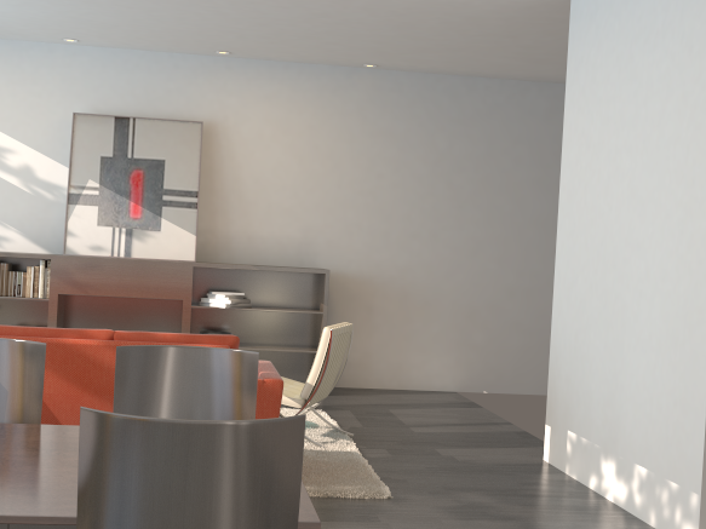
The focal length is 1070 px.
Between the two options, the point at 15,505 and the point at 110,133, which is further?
the point at 110,133

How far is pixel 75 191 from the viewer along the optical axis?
9910 millimetres

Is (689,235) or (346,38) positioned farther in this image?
(346,38)

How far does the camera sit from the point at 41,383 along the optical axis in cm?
350

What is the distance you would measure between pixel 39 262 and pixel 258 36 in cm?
295

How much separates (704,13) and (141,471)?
13.6ft

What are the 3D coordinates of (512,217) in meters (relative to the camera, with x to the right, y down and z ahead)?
(1.60, -0.47, 10.79)

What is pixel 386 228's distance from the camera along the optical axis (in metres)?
10.6

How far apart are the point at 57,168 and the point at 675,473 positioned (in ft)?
22.3

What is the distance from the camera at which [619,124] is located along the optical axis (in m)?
6.27

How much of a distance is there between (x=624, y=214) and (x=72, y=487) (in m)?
4.25

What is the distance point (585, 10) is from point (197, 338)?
334 cm

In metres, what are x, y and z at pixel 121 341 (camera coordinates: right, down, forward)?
(-1.19, 0.40, 5.50)

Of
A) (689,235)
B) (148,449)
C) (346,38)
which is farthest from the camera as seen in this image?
(346,38)

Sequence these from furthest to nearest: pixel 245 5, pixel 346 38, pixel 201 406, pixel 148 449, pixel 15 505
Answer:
1. pixel 346 38
2. pixel 245 5
3. pixel 201 406
4. pixel 15 505
5. pixel 148 449

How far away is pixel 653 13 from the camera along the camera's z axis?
589 centimetres

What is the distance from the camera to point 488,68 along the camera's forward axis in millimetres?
10199

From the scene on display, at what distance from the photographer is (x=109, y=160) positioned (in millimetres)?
10005

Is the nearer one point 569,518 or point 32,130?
point 569,518

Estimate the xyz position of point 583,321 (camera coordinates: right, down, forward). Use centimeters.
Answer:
(143, 35, 667)

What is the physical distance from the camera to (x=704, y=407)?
16.6 ft

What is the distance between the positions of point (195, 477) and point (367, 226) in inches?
334

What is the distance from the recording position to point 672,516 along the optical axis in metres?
5.31
